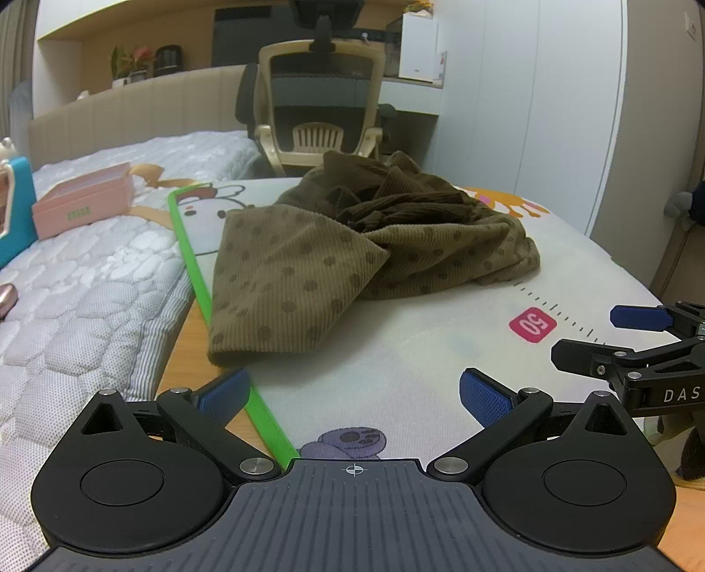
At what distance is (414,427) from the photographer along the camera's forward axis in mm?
178

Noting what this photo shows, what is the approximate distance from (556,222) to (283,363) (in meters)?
0.537

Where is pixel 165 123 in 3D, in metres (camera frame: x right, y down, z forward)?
(-0.925, -0.817, 1.252)

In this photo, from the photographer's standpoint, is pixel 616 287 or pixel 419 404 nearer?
pixel 419 404

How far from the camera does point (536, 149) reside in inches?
35.06

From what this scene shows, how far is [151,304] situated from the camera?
0.270m

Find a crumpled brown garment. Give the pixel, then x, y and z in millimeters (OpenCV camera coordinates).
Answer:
(353,250), at (-2, -28, 225)

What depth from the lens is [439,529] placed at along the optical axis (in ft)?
0.140

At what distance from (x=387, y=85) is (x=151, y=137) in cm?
121.2

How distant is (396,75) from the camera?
5.060 ft

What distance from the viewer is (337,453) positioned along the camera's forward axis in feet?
0.509

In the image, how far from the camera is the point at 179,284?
0.289 meters

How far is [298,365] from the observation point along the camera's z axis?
209 millimetres

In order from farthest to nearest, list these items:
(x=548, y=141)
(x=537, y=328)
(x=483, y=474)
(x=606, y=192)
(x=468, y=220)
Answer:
(x=548, y=141)
(x=606, y=192)
(x=468, y=220)
(x=537, y=328)
(x=483, y=474)

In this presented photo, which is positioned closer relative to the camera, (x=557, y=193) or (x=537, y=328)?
(x=537, y=328)

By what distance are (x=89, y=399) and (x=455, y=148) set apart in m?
1.635

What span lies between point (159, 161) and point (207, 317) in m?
0.853

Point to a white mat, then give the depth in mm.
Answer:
(397,351), 230 mm

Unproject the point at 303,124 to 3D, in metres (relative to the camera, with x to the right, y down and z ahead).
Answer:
(-0.203, -0.648, 1.149)
